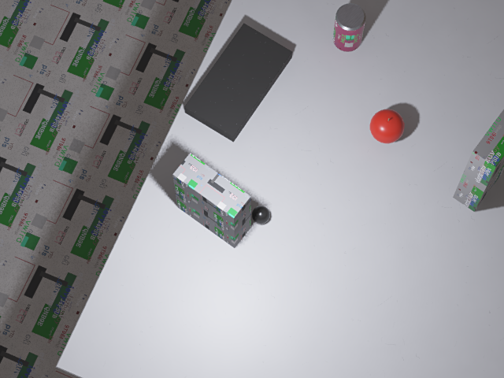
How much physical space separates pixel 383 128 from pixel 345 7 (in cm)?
28.1

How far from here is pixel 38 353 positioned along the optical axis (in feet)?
12.895

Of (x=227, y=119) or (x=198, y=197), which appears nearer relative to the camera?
(x=198, y=197)

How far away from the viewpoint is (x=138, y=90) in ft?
13.692

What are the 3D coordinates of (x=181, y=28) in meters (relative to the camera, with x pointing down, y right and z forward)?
(-0.464, -0.204, 4.235)

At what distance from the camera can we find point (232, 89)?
127.62 inches

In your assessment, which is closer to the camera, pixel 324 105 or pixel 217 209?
pixel 217 209

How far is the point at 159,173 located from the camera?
321.6 cm

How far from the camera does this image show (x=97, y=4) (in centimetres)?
425.9

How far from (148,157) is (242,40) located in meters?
0.906

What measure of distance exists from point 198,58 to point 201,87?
97.5 centimetres

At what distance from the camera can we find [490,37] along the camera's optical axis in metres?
3.322

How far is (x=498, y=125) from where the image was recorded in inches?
115.72

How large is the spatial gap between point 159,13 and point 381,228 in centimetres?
134.4

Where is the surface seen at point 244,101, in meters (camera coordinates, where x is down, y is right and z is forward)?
(-0.194, -0.017, 3.233)

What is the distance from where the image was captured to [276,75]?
3.253m

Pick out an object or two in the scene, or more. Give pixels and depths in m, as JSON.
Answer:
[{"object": "ball", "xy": [261, 214], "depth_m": 3.145}]
